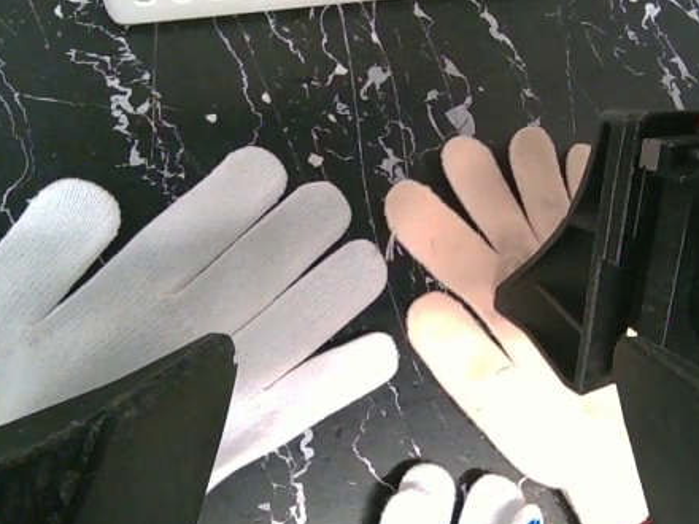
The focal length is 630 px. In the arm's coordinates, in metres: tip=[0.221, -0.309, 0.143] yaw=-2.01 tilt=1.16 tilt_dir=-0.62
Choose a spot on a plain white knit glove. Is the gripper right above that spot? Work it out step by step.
Plain white knit glove: at (563, 440)
Spot straight below the gripper: (317, 383)
Gap right in the picture: about 0.117 m
Gap up in the picture: about -0.023 m
Picture right, in the arm's axes = (cos(yaw), sin(yaw)) = (cos(-2.01), sin(-2.01)) = (-0.425, -0.905)
Picture up, in the arm's axes = (-sin(yaw), cos(yaw)) = (0.905, -0.425)
Move = gap right * picture right + gap up * picture up = 0.117 * (-0.425, -0.905) + (-0.023) * (0.905, -0.425) = (-0.071, -0.096) m
New position = tip + move = (0.221, -0.309) + (-0.071, -0.096) = (0.150, -0.405) m
Distance to move = sqrt((-0.071)^2 + (-0.096)^2) = 0.119 m
Lined up (within 0.02 m)? 0.119 >= 0.02, so no
